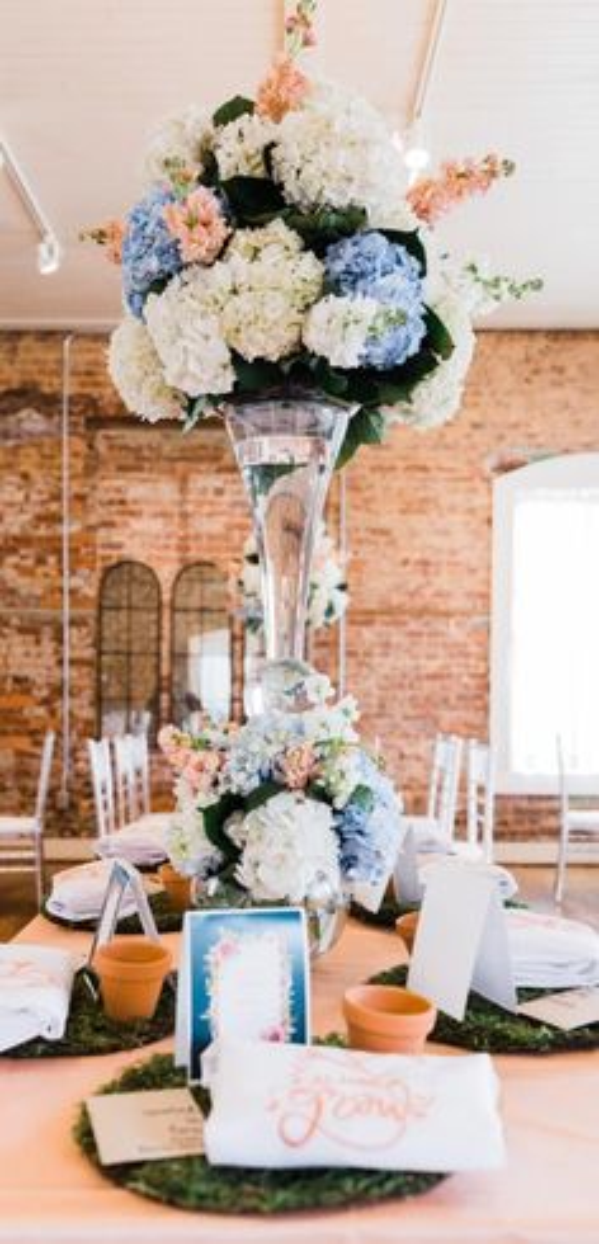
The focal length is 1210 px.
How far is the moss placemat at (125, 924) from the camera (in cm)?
215.4
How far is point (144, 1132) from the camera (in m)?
1.231
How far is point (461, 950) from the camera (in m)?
1.635
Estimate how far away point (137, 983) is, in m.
1.588
